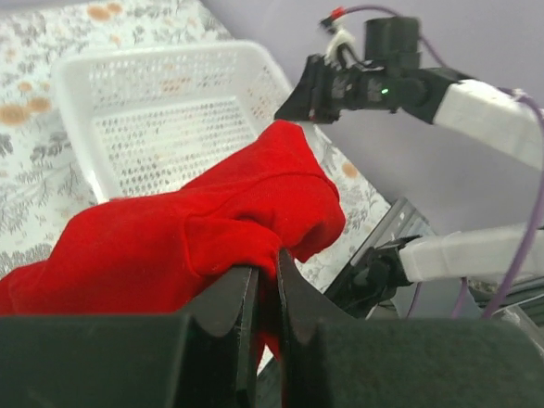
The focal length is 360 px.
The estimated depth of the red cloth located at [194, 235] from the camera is 13.6 cm.
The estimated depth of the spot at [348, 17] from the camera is 71.0 cm.
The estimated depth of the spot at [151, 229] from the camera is 14.0 cm.
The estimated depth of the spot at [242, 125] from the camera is 72.5 cm.
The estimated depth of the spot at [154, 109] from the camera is 64.7 cm.
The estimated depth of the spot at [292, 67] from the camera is 83.8 cm.
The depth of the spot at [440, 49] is 64.5 cm.
